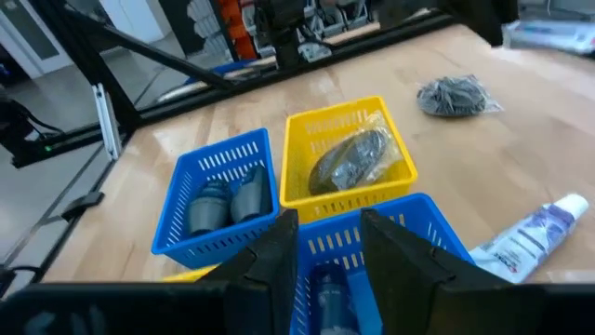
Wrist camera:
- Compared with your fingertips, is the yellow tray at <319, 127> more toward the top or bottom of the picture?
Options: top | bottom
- top
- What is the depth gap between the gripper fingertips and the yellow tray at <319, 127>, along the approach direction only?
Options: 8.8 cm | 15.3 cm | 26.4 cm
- 26.4 cm
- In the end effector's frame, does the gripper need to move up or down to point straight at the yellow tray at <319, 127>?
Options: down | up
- down
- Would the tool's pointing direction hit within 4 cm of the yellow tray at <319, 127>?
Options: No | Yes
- Yes
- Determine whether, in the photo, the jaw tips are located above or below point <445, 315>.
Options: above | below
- above
